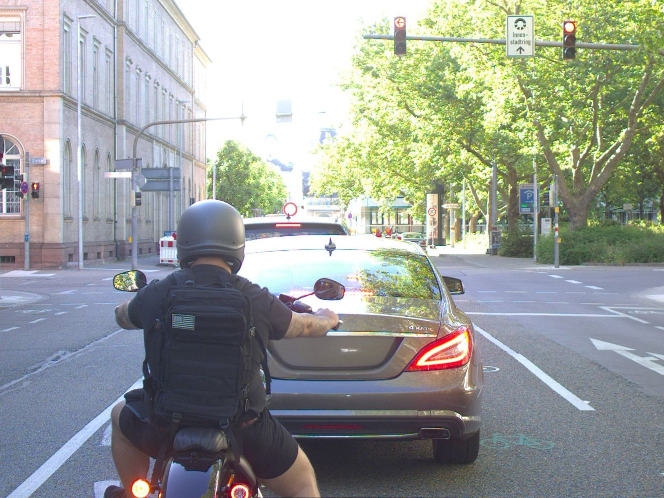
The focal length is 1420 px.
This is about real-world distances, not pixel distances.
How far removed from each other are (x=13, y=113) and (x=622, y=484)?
42.3 m

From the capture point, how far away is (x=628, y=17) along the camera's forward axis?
4984 cm

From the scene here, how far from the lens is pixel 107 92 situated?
56452 millimetres

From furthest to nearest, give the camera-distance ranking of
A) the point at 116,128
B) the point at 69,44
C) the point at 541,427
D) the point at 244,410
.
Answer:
the point at 116,128 → the point at 69,44 → the point at 541,427 → the point at 244,410

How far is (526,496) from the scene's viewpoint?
8.15m

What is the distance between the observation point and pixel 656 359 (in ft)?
54.4

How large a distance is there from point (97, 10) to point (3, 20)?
543 centimetres

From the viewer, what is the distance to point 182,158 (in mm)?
77624

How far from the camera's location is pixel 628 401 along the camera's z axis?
40.8 ft

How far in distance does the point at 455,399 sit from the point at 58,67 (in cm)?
4216

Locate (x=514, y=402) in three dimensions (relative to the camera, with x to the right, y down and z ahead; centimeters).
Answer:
(158, 131, 1227)

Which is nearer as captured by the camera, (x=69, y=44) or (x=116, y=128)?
(x=69, y=44)

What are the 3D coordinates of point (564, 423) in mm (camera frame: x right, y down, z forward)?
(1824, 1363, 11160)

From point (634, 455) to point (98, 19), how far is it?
4631 centimetres

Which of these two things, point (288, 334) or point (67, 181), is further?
point (67, 181)

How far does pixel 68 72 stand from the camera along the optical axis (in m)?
48.3

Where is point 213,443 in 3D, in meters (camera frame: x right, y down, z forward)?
(-0.40, 0.66, 4.88)

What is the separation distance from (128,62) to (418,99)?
19822mm

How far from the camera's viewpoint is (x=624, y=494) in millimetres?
8165

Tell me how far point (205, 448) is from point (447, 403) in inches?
126

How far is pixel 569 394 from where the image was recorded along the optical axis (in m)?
12.9

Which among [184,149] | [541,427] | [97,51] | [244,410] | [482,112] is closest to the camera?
[244,410]

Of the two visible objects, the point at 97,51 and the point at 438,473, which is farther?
the point at 97,51
